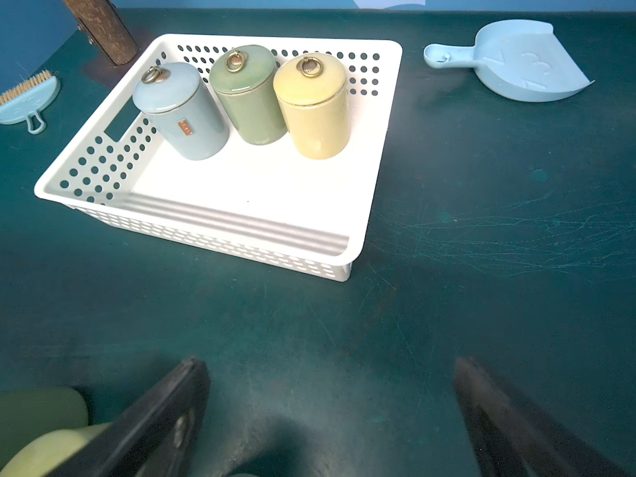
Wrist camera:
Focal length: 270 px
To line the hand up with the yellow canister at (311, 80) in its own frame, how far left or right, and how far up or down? Left 1.8 cm / up 9.2 cm.
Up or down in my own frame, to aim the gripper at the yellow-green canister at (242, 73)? Up.
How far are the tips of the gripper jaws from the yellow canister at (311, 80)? 27.3 cm.
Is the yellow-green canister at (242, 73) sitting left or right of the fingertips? Left.
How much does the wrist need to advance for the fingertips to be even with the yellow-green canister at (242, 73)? 28.5 cm.
